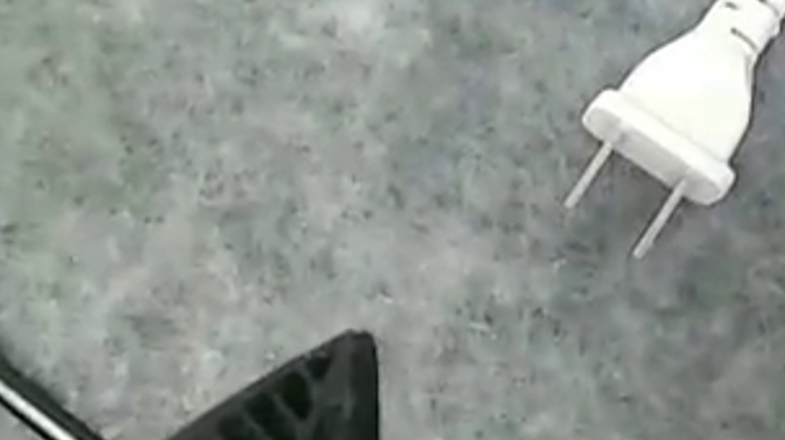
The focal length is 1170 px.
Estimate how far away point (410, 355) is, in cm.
18.2
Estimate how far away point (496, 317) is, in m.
0.182
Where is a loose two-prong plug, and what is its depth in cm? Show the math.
Pixel: (680, 112)
Opposite edges: (650, 55), (735, 149)
Span in the image = sqrt((735 - 650)^2 + (149 - 55)^2) = 127 px
Real span: about 1.9 cm
Distance = focal length * real span / span in the image = 1170 * 1.9 / 127 = 17.5 cm
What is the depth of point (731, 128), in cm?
17.6
